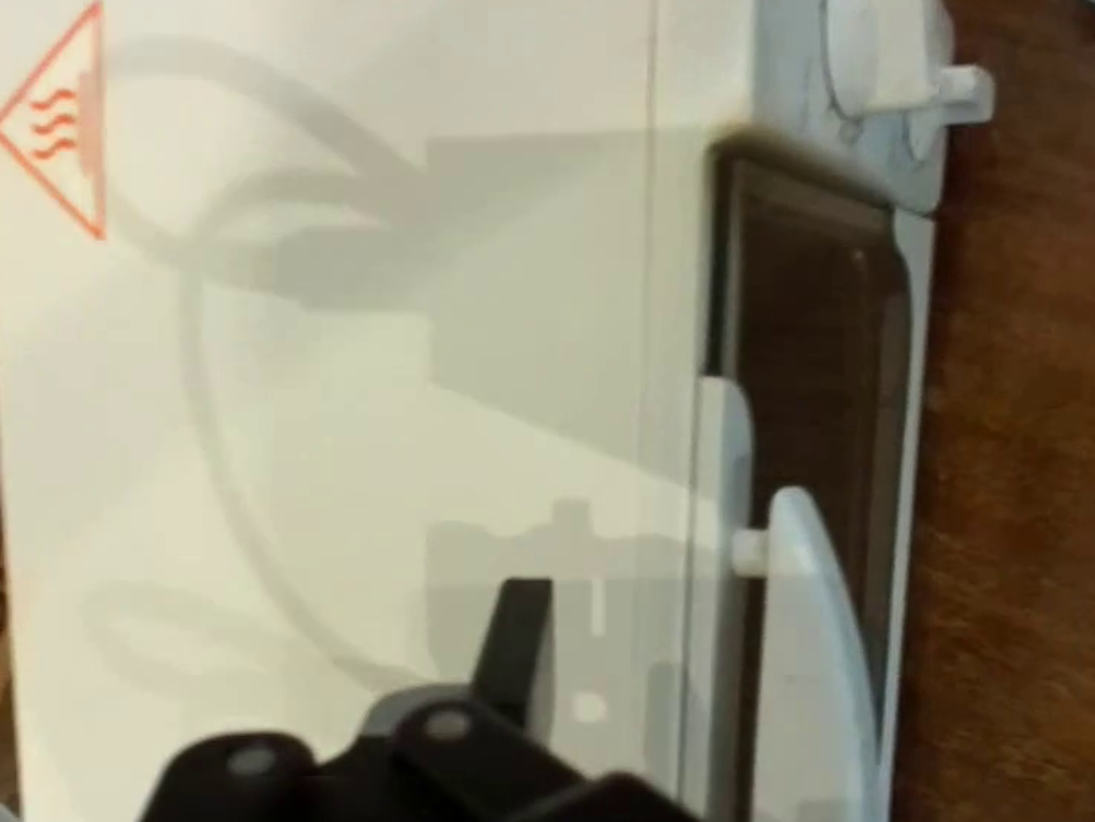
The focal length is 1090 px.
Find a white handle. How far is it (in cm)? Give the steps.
Position in the image: (817, 746)
Edge pixels: (759, 680), (866, 672)
Size in the image = √((866 - 759)² + (680 - 672)²) = 107 px
True size ≈ 2.1 cm
Depth = focal length × true size / size in the image = 1090 × 2.1 / 107 = 21.4 cm
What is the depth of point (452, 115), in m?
0.21
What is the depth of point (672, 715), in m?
0.22
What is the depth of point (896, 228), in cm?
31.5
